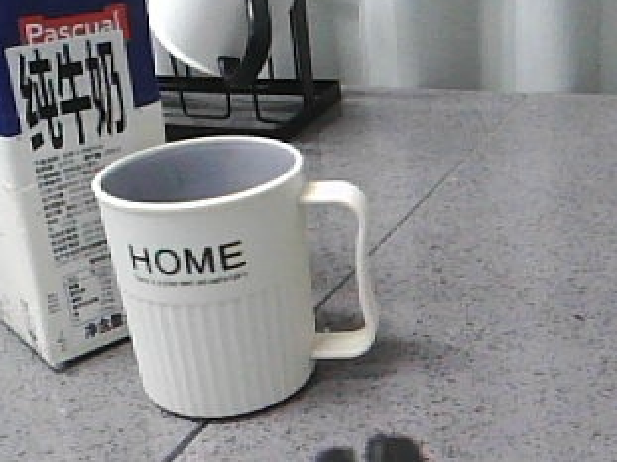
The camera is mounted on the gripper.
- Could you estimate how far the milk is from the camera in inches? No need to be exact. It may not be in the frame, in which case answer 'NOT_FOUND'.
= 16
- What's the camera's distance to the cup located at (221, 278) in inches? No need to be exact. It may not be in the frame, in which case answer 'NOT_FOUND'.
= 15
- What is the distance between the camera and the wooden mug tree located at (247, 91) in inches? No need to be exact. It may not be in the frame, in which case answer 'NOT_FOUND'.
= NOT_FOUND
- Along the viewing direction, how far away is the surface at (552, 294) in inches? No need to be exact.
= 18
